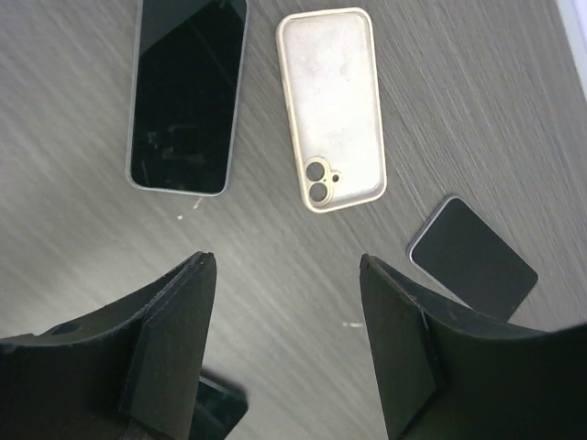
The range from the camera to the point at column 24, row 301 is 26.3 cm.
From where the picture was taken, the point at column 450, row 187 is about 34.7 cm away.
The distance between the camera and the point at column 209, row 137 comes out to 26.7 cm.
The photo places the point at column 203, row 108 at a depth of 26.2 cm.
